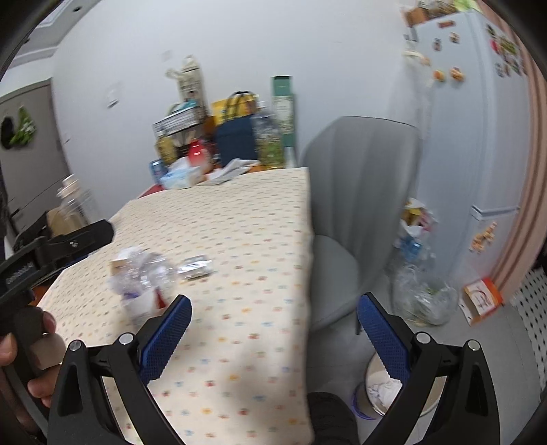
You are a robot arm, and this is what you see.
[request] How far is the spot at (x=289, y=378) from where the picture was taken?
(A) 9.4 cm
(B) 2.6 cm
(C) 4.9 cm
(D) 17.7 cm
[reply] D
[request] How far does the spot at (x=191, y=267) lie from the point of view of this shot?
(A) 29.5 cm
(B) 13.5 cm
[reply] A
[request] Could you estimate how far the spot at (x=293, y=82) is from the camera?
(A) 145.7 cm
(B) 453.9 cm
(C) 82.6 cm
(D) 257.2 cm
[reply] C
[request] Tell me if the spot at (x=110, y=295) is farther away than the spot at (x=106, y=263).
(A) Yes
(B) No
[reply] B
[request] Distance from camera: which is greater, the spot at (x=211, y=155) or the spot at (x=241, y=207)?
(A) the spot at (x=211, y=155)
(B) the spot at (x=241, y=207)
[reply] A
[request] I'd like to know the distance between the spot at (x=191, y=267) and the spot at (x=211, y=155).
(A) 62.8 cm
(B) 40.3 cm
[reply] A
